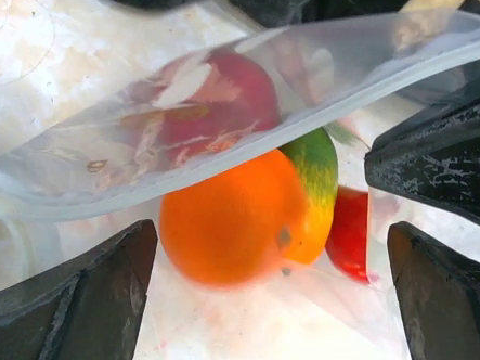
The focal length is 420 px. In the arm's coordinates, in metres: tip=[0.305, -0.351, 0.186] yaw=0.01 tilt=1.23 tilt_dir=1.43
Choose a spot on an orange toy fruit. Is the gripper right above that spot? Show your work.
Orange toy fruit: at (224, 226)
Going straight down, the gripper lands at: (231, 254)
Offset right in the picture ≈ -0.005 m
Offset up in the picture ≈ 0.012 m
Picture right, in the arm's axes = (cos(yaw), sin(yaw)) = (cos(0.01), sin(0.01)) = (1.000, 0.010)
Picture up, in the arm's axes = (-sin(yaw), cos(yaw)) = (-0.010, 1.000)
Move = offset right × picture right + offset up × picture up = -0.005 × (1.000, 0.010) + 0.012 × (-0.010, 1.000) = (-0.005, 0.012) m
Goal = tip + move = (0.305, -0.351) + (-0.005, 0.012) = (0.300, -0.339) m
Length of the move = √((-0.005)² + 0.012²) = 0.013 m
Lined up (within 0.02 m)? 0.013 < 0.02, so yes
